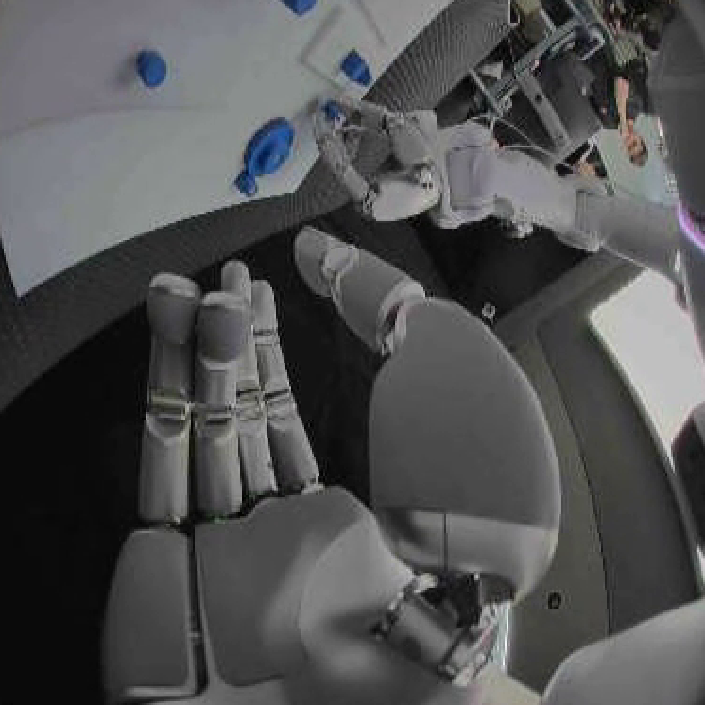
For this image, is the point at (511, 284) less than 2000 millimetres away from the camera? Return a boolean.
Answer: True
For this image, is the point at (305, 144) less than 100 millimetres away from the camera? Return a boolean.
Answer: False
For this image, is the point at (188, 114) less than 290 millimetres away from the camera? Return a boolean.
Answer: True
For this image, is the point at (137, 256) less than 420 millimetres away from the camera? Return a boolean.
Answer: True
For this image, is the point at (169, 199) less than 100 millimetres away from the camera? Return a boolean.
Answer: False
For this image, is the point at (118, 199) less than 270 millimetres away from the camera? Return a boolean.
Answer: True
